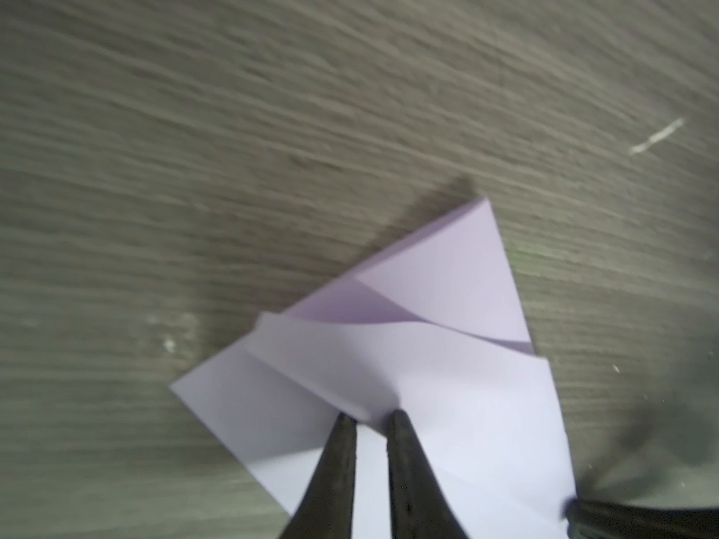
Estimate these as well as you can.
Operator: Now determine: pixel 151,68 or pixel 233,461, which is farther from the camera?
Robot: Pixel 233,461 is further away.
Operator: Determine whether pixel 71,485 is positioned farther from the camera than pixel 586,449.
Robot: Nope.
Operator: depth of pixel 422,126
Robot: Roughly 7.7 centimetres.
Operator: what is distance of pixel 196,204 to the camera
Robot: I'd estimate 7.0 centimetres.
